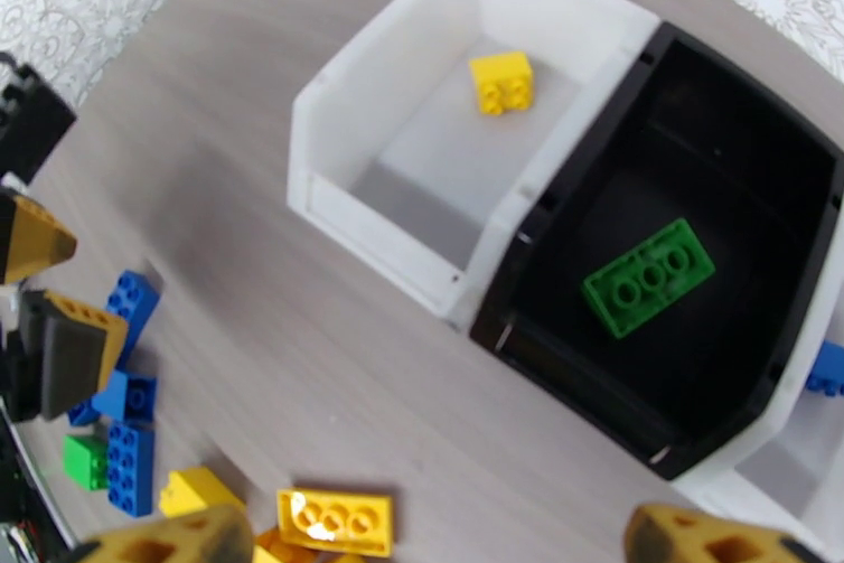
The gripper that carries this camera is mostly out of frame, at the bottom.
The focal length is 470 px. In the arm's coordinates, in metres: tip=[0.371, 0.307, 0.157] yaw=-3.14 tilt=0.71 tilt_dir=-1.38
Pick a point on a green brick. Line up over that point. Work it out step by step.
Green brick: pixel (657, 272)
Spot straight below the gripper: (498, 463)
Error right in the image: about 0.082 m
Error up in the image: about 0.089 m
Image right, in the arm's axes = (cos(yaw), sin(yaw)) = (cos(-3.14), sin(-3.14)) = (-1.000, -0.002)
Image up, in the arm's axes = (-sin(yaw), cos(yaw)) = (0.002, -1.000)
Move = error right * image right + error up * image up = 0.082 * (-1.000, -0.002) + 0.089 * (0.002, -1.000) = (-0.082, -0.089) m
Goal = tip + move = (0.371, 0.307) + (-0.082, -0.089) = (0.289, 0.218) m
Distance to move = sqrt((-0.082)^2 + (-0.089)^2) = 0.121 m
Lined up to begin with (within 0.02 m)? 0.121 >= 0.02, so no
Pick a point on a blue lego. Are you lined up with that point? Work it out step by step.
Blue lego: pixel (132, 444)
Spot straight below the gripper: (498, 463)
Error right in the image: about -0.235 m
Error up in the image: about -0.007 m, ignoring height (the point only appears above the landing spot because of the viewpoint)
Image right, in the arm's axes = (cos(yaw), sin(yaw)) = (cos(-3.14), sin(-3.14)) = (-1.000, -0.002)
Image up, in the arm's axes = (-sin(yaw), cos(yaw)) = (0.002, -1.000)
Move = error right * image right + error up * image up = -0.235 * (-1.000, -0.002) + (-0.007) * (0.002, -1.000) = (0.235, 0.007) m
Goal = tip + move = (0.371, 0.307) + (0.235, 0.007) = (0.606, 0.314) m
Distance to move = sqrt(0.235^2 + 0.007^2) = 0.235 m
Lined up (within 0.02 m)? 0.235 >= 0.02, so no
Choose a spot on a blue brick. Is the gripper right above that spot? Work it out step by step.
Blue brick: pixel (132, 300)
Spot straight below the gripper: (498, 463)
Error right in the image: about -0.240 m
Error up in the image: about 0.091 m
Image right, in the arm's axes = (cos(yaw), sin(yaw)) = (cos(-3.14), sin(-3.14)) = (-1.000, -0.002)
Image up, in the arm's axes = (-sin(yaw), cos(yaw)) = (0.002, -1.000)
Move = error right * image right + error up * image up = -0.240 * (-1.000, -0.002) + 0.091 * (0.002, -1.000) = (0.240, -0.091) m
Goal = tip + move = (0.371, 0.307) + (0.240, -0.091) = (0.611, 0.216) m
Distance to move = sqrt(0.240^2 + (-0.091)^2) = 0.257 m
Lined up (within 0.02 m)? 0.257 >= 0.02, so no
